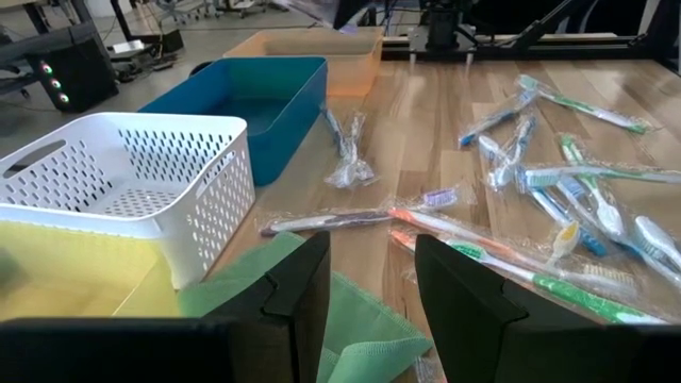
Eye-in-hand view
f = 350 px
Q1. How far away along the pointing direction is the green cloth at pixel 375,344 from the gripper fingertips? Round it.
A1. The green cloth at pixel 375,344 is 6 cm ahead.

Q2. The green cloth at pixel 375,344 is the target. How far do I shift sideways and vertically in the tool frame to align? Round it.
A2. It's 1 cm right and 9 cm down in the gripper's frame.

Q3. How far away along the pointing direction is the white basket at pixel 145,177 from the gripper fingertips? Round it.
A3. The white basket at pixel 145,177 is 28 cm ahead.

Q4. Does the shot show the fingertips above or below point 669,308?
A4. In the shot, the fingertips are above point 669,308.

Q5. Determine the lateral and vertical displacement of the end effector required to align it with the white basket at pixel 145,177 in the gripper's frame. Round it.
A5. It's 24 cm left and 6 cm down.

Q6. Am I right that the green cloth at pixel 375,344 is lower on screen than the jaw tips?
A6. Yes.

